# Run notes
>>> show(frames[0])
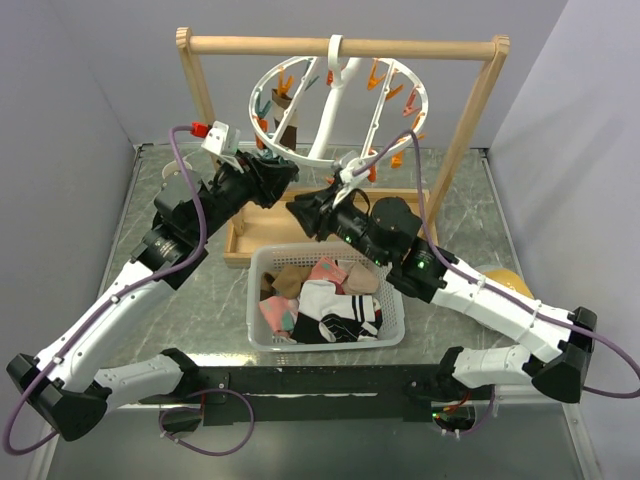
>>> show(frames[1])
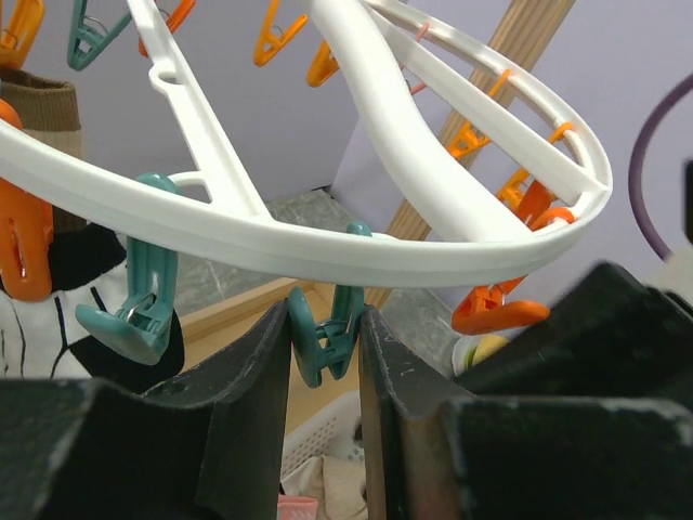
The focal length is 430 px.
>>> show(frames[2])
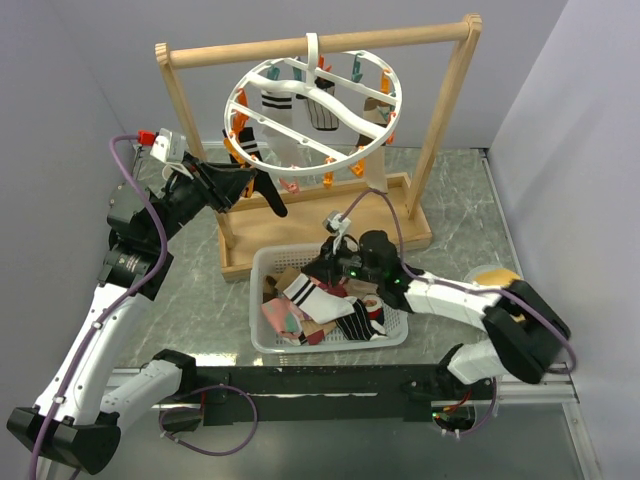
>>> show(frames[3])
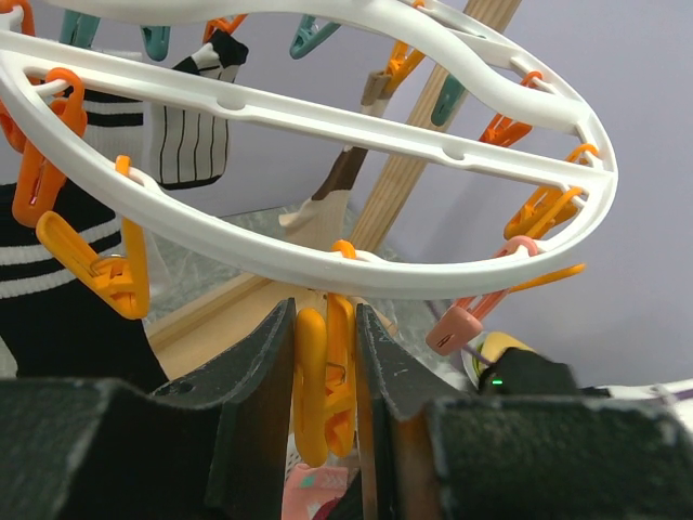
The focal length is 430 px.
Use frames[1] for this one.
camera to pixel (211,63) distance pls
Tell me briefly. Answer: Maybe 59 cm.
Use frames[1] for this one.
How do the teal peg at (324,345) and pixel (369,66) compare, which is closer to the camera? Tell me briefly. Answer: The closer one is the teal peg at (324,345).
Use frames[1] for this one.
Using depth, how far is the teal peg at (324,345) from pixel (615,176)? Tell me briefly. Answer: That's roughly 64 cm.
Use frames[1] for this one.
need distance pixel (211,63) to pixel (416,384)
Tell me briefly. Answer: Close to 63 cm.
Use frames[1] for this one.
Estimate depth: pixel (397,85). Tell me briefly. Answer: 17 cm.
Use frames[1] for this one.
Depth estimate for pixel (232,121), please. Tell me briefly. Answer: Roughly 68 cm from the viewpoint.
